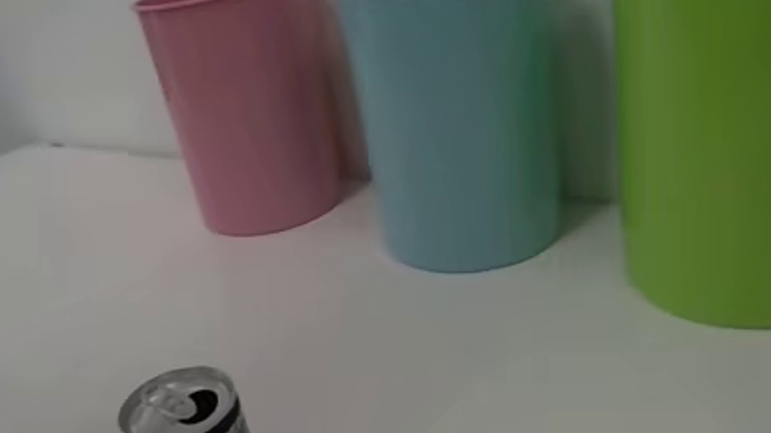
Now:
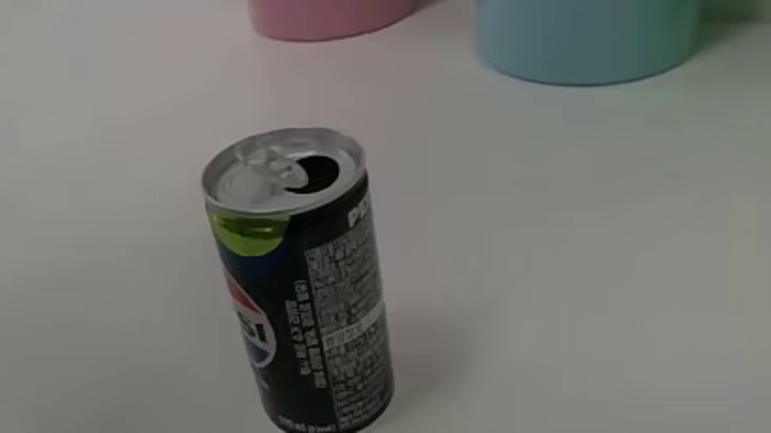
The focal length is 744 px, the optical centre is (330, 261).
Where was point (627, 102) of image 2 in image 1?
[498, 287]
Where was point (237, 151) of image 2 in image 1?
[142, 393]
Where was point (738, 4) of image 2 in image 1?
[596, 191]
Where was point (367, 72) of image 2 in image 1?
[293, 265]
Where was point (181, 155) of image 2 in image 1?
[134, 350]
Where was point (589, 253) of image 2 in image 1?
[449, 429]
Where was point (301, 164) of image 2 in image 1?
[192, 397]
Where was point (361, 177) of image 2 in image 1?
[232, 407]
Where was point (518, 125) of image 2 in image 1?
[409, 312]
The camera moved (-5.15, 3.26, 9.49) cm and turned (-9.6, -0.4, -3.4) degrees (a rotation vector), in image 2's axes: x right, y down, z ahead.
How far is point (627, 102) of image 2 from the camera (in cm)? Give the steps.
Match in image 1: (498, 287)
Lens distortion: small
Without the rotation = (498, 287) rotated by (9.6, 0.4, 3.4) degrees = (507, 172)
Parallax in x = 507 - 627 = -120 px
Pixels from centre = 507 - 330 = 177 px
Depth = (focal length · move right - pixels from centre · move ahead) / parallax = (744 · (-5.15) - 177 · 9.49) / (-120) = (-3831.6 - 1679.73) / (-120) = -5511.33 / (-120) = 45.9 cm
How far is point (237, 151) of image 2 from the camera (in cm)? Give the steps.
Match in image 1: (142, 393)
Lens distortion: small
Without the rotation = (142, 393) rotated by (9.6, 0.4, 3.4) degrees = (146, 256)
Parallax in y = 256 - 151 = 105 px
Pixels from centre = 256 - 261 = -5 px
Depth = (focal length · move down - pixels from centre · move ahead) / parallax = (744 · 3.26 - (-5) · 9.49) / 105 = (2425.44 - (-47.45)) / 105 = 2472.89 / 105 = 23.6 cm
